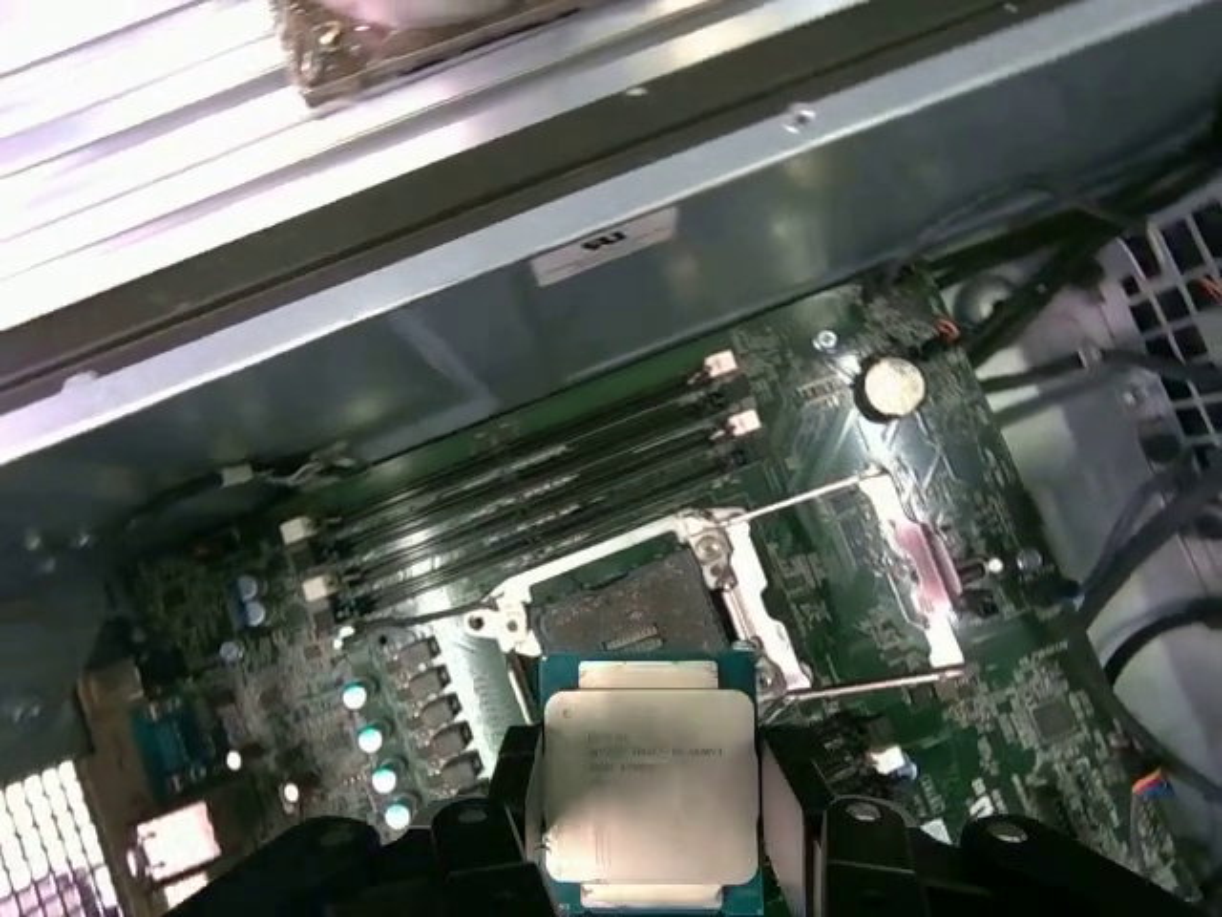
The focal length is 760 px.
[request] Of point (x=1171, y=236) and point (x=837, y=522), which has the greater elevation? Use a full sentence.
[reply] Of point (x=1171, y=236) and point (x=837, y=522), point (x=1171, y=236) is higher.
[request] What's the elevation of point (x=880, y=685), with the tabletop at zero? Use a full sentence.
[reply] Point (x=880, y=685) is 0.6 inches above the tabletop.
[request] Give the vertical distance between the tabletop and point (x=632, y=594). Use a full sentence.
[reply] Point (x=632, y=594) is 0.8 inches above the tabletop.
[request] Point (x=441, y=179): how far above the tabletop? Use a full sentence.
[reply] Point (x=441, y=179) is 6.6 inches above the tabletop.
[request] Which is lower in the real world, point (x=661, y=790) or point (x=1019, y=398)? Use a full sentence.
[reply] The one that's lower is point (x=1019, y=398).
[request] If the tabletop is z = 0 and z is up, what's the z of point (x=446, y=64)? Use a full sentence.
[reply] Relative to the tabletop, the height of point (x=446, y=64) is 0.0 inches.
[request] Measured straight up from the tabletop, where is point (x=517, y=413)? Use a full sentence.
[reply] Point (x=517, y=413) is 0.7 inches above the tabletop.
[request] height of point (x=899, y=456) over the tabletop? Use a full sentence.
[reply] Relative to the tabletop, the height of point (x=899, y=456) is 0.6 inches.
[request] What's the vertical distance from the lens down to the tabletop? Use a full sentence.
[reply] The lens's height over the tabletop is 10.8 inches.
